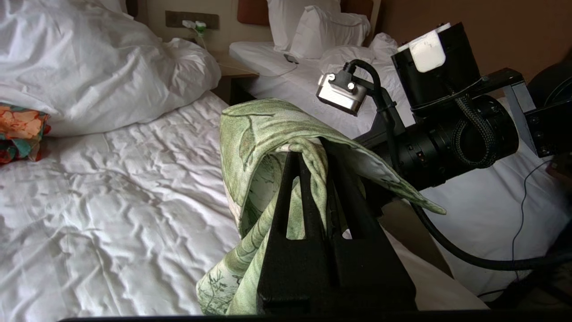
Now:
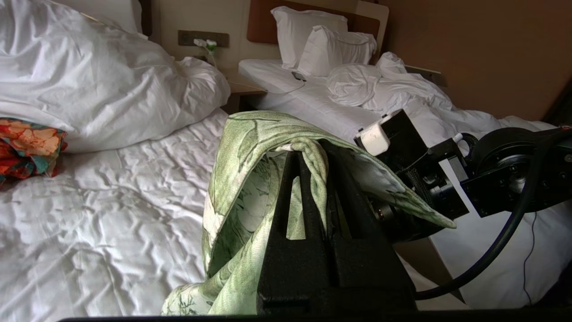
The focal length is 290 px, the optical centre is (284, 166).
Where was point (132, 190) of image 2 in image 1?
[120, 174]
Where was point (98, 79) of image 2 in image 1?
[81, 60]
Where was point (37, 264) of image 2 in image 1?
[23, 248]
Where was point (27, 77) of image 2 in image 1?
[4, 57]
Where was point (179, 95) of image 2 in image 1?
[167, 77]
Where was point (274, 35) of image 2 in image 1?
[265, 16]
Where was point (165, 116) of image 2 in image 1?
[153, 98]
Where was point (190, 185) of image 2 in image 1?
[180, 168]
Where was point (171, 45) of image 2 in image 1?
[159, 26]
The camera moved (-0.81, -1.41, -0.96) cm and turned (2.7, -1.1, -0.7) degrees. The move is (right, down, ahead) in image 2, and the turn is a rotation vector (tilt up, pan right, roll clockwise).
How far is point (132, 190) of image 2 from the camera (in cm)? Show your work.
In image 1: (120, 174)
Lens distortion: small
Without the rotation = (120, 174) rotated by (-2.7, 1.1, 0.7) degrees = (127, 186)
Shift in x = 127 - 132 = -5 px, too small to triangulate
Estimated depth ≈ 72.9 cm
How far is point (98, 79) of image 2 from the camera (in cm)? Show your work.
In image 1: (81, 60)
Lens distortion: small
Without the rotation = (81, 60) rotated by (-2.7, 1.1, 0.7) degrees = (93, 74)
Shift in x = 93 - 98 = -5 px, too small to triangulate
Estimated depth ≈ 80.2 cm
